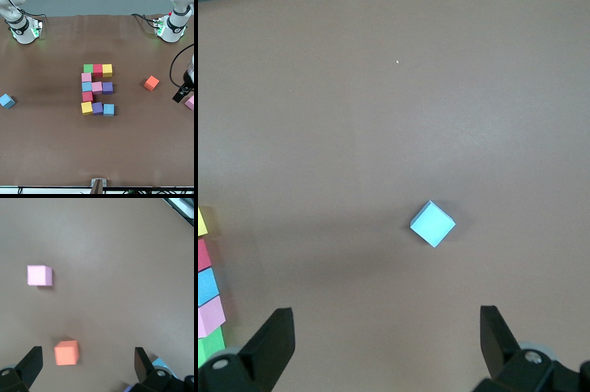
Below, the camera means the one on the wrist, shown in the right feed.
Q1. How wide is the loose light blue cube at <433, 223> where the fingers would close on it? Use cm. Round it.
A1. 7

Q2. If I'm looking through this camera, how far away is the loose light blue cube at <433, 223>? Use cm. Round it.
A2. 58

